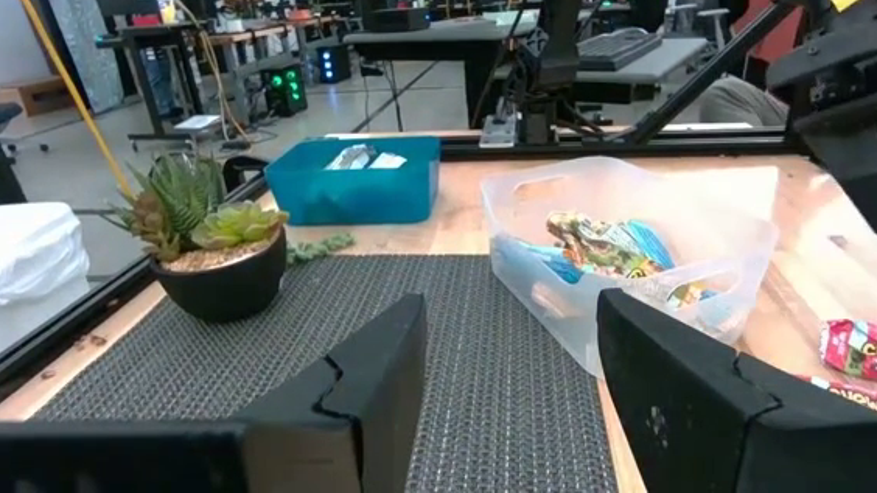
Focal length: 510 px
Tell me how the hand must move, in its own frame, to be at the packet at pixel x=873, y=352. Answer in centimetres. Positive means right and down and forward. (24.2, 12.7, 16.4)
